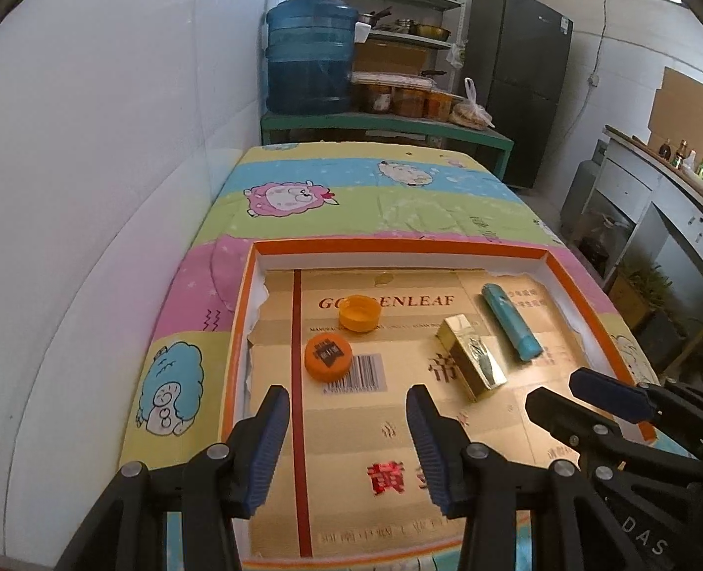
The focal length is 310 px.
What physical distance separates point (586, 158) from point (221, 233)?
221.2cm

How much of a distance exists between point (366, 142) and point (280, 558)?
0.671 meters

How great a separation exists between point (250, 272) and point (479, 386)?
18.4cm

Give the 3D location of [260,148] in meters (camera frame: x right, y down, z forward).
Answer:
(-0.186, -0.287, 0.566)

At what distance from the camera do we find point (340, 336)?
0.629 feet

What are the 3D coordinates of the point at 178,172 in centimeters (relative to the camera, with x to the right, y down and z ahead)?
(-18.4, -12.6, 27.3)

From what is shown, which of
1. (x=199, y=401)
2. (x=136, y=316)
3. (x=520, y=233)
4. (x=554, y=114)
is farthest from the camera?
(x=554, y=114)

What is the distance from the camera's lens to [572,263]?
13.23 inches

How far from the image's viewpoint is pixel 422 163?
52.8 centimetres

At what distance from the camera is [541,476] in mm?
61

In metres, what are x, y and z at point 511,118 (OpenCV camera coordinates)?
(1.030, -1.113, 1.565)

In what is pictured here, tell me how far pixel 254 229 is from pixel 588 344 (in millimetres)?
362

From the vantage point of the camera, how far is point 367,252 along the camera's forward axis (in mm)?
263

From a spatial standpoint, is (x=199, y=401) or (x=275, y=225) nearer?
(x=199, y=401)

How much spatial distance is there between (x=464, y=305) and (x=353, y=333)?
102 millimetres

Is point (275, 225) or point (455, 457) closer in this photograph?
point (455, 457)

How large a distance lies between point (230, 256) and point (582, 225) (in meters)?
1.586

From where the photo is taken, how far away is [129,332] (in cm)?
18.4

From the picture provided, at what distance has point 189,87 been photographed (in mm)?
266

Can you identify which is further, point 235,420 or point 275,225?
point 275,225

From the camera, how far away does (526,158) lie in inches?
69.65

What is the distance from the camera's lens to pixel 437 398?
17.9 centimetres

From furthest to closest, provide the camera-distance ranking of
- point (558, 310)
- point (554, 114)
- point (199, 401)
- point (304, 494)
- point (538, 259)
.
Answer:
point (554, 114) > point (538, 259) > point (558, 310) > point (199, 401) > point (304, 494)
